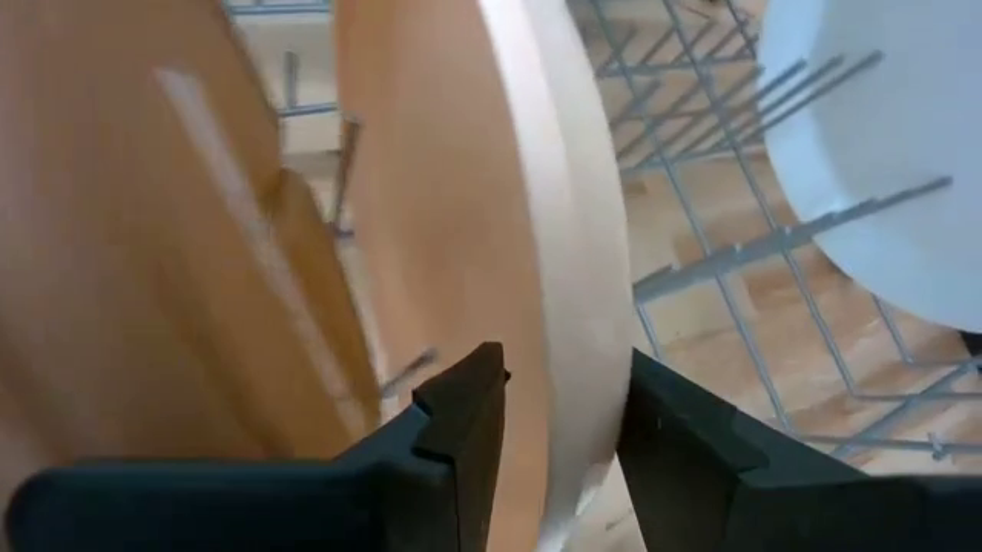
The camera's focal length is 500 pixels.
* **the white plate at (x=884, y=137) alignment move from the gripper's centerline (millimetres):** 201 right, 38 up
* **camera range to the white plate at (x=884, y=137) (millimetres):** 268
